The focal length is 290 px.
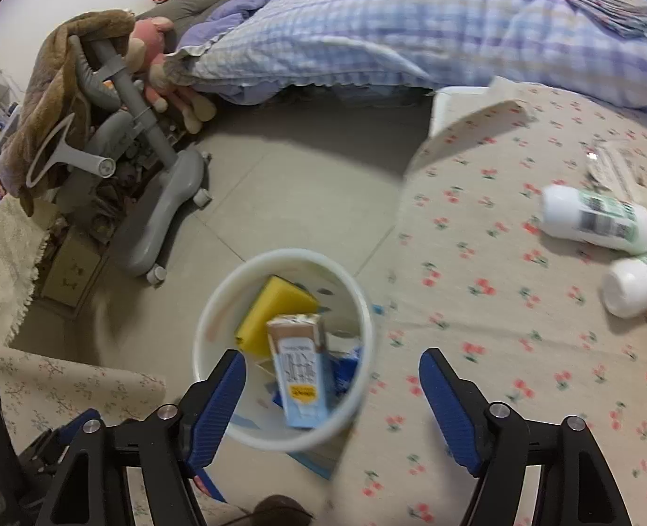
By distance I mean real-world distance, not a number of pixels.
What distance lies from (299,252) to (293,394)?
0.139 meters

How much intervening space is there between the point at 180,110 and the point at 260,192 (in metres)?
0.831

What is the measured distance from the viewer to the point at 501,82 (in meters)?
0.231

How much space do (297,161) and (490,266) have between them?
78.0cm

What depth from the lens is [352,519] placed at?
0.139 m

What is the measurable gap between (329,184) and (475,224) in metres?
0.587

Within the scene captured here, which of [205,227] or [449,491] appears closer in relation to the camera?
[449,491]

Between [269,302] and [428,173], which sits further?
[269,302]

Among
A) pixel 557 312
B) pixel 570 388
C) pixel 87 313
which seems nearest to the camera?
pixel 570 388

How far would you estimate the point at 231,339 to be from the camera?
0.309 metres

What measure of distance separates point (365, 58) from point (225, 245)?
2.038ft

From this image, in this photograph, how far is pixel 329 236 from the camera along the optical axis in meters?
0.671

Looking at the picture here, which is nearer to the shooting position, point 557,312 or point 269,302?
point 557,312

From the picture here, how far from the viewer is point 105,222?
1231 millimetres

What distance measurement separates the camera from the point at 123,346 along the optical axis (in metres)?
0.848

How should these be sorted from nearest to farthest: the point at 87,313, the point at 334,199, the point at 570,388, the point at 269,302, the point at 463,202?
1. the point at 570,388
2. the point at 463,202
3. the point at 269,302
4. the point at 334,199
5. the point at 87,313

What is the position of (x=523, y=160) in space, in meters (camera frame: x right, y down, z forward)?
(0.178, -0.096, 0.202)

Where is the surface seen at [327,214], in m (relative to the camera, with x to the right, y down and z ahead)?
(0.011, -0.119, 0.705)

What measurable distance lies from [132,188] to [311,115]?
102.2 cm

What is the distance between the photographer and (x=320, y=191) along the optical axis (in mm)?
755

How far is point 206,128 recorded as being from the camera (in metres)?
1.379

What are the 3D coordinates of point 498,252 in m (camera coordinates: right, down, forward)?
(0.126, -0.009, 0.182)

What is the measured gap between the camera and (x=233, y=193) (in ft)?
3.047
